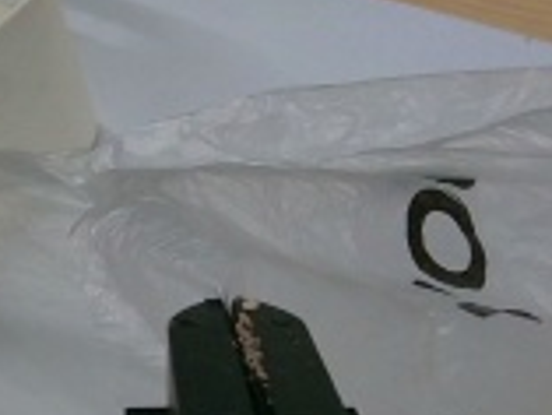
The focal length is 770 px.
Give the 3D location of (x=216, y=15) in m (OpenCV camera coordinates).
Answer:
(-0.034, -0.104, 0.434)

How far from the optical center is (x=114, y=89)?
0.403 m

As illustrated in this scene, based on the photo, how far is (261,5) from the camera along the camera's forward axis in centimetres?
43.4

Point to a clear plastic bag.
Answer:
[536,202]

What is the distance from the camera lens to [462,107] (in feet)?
1.112

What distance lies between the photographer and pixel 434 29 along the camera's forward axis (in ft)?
1.301

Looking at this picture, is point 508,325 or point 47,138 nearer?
point 508,325

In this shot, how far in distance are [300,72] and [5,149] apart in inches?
6.00

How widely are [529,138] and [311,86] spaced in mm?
95

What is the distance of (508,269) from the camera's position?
0.282 metres

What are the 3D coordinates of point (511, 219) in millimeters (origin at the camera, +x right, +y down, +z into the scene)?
(84, 6, 296)

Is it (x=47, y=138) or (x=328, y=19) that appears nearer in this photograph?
(x=47, y=138)

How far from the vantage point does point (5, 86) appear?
11.77 inches

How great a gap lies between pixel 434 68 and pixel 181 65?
12.6cm

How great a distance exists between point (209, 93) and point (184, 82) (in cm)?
1.7

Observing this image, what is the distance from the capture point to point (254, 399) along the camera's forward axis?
3.38 inches

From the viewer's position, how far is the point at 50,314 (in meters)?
0.308
